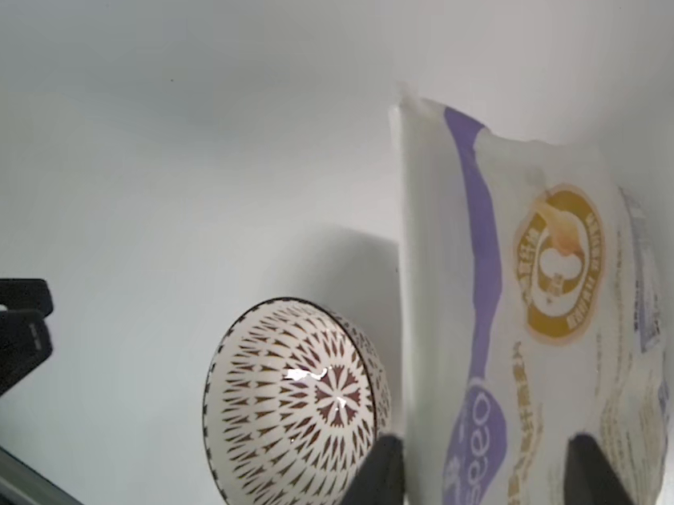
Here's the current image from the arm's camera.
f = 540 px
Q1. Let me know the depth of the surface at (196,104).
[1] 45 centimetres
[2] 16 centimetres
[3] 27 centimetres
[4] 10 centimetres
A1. 1

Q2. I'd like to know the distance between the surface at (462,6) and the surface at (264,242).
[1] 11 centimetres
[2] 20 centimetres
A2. 2

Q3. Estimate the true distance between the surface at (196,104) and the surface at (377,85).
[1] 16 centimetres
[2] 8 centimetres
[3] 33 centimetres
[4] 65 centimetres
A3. 1

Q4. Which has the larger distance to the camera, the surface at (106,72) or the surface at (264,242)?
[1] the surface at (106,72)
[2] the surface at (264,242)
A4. 1

